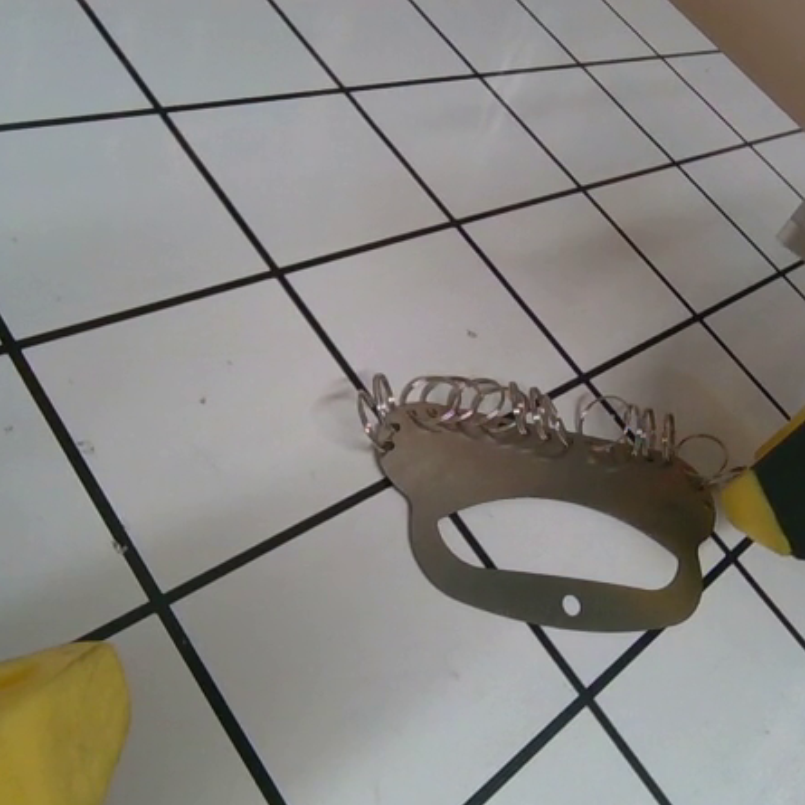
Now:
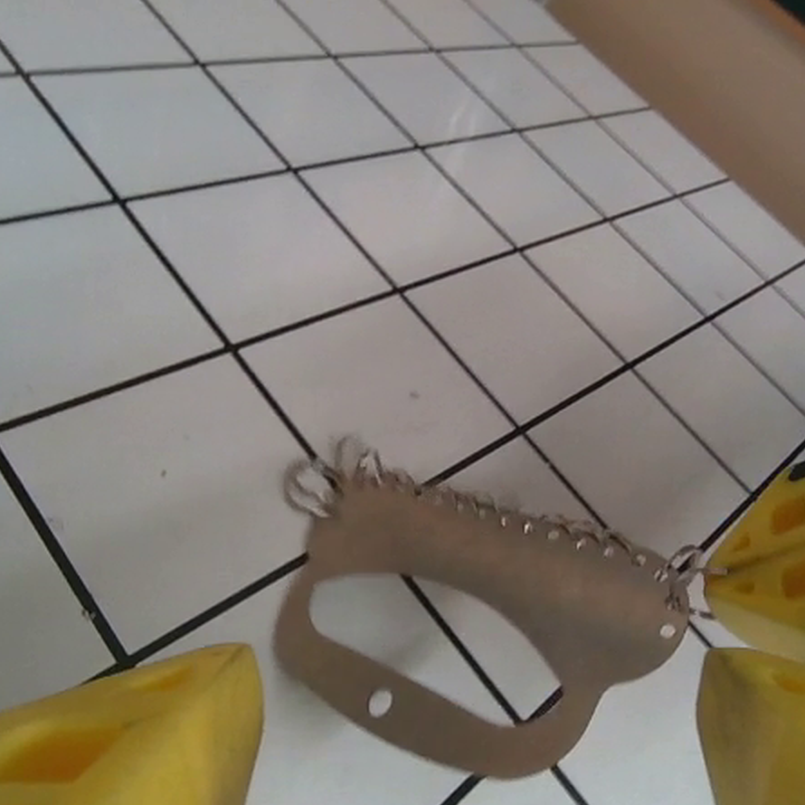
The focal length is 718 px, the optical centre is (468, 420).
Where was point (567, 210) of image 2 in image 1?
[633, 151]
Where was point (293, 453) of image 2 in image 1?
[343, 385]
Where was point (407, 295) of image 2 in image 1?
[465, 229]
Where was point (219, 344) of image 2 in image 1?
[265, 267]
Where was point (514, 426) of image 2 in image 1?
[577, 373]
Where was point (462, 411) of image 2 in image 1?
[522, 354]
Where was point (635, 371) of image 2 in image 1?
[704, 323]
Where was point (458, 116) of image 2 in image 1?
[518, 45]
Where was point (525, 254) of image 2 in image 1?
[589, 193]
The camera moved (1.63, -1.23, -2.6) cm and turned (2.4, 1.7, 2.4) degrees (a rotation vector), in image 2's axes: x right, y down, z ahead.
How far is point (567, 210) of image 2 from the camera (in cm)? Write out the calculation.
Match in image 1: (633, 151)
Lens distortion: small
Without the rotation = (633, 151) rotated by (-2.4, -1.7, -2.4) degrees = (598, 180)
Parallax in x = 598 - 567 = 31 px
Pixels from centre = 598 - 468 = 130 px
Depth = (focal length · move right - pixels from centre · move ahead) / parallax = (718 · 1.63 - 130 · (-2.6)) / 31 = (1170.34 - (-338)) / 31 = 1508.34 / 31 = 48.7 cm
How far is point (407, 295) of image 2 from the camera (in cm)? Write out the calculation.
Match in image 1: (465, 229)
Lens distortion: small
Without the rotation = (465, 229) rotated by (-2.4, -1.7, -2.4) degrees = (437, 261)
Parallax in y = 261 - 295 = -34 px
Pixels from centre = 261 - 420 = -159 px
Depth = (focal length · move down - pixels from centre · move ahead) / parallax = (718 · (-1.23) - (-159) · (-2.6)) / (-34) = (-883.14 - 413.4) / (-34) = -1296.54 / (-34) = 38.1 cm
